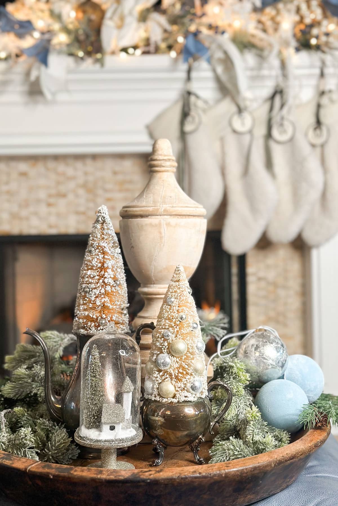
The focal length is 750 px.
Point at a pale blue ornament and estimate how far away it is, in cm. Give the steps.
Pixel: (281, 404)
Endpoints: (269, 381), (296, 431)
Span in the image = √((296 − 269)² + (431 − 381)²) = 57 px
Physical span ≈ 7.8 cm
Depth = focal length × physical span ÷ span in the image = 750 × 7.8 ÷ 57 = 102.6 cm
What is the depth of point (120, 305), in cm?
101.1
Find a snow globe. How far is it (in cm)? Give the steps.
Pixel: (110, 395)
Endpoints: (108, 467), (113, 323)
Span in the image = √((113 − 108)² + (467 − 323)²) = 144 px
Physical span ≈ 17.9 cm
Depth = focal length × physical span ÷ span in the image = 750 × 17.9 ÷ 144 = 93.2 cm
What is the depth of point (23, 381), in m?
1.116
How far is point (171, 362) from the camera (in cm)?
95.4
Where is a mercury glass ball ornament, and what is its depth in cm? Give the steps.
Pixel: (263, 356)
Endpoints: (255, 331), (271, 380)
Span in the image = √((271 − 255)² + (380 − 331)²) = 52 px
Physical span ≈ 7.6 cm
Depth = focal length × physical span ÷ span in the image = 750 × 7.6 ÷ 52 = 109.6 cm
